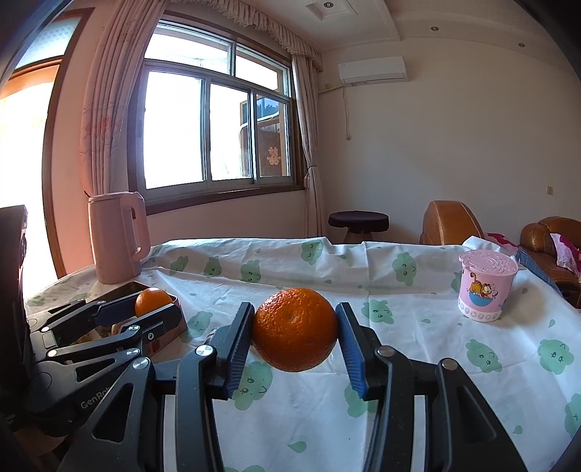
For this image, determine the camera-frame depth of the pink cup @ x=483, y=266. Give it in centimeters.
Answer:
22.7 cm
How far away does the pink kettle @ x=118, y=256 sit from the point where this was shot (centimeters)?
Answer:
41.7 cm
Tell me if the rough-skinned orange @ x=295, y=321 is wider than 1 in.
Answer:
Yep
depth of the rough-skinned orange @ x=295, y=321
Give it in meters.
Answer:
0.100 m
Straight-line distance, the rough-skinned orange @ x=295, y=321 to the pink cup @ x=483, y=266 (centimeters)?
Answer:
29.4 cm
